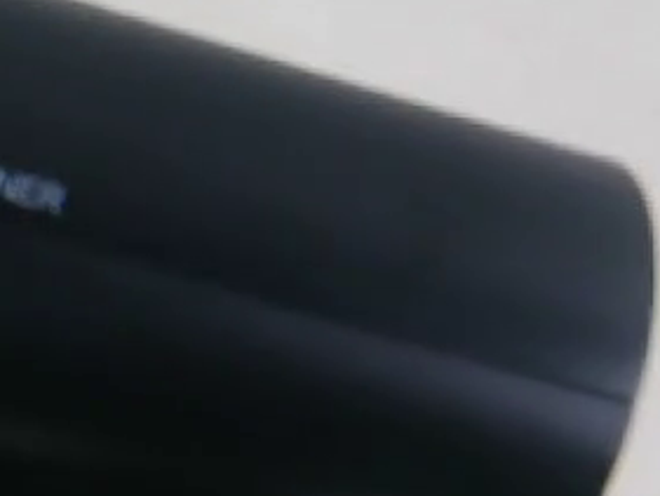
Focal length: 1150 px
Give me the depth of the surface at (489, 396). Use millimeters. 83 mm.
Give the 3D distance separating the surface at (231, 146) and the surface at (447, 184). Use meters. 0.016 m.
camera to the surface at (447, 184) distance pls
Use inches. 3.4 in.
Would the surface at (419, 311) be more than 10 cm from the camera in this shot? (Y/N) N.
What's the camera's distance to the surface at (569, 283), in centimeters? 8.5 cm.
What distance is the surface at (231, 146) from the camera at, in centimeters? 8.1 cm.
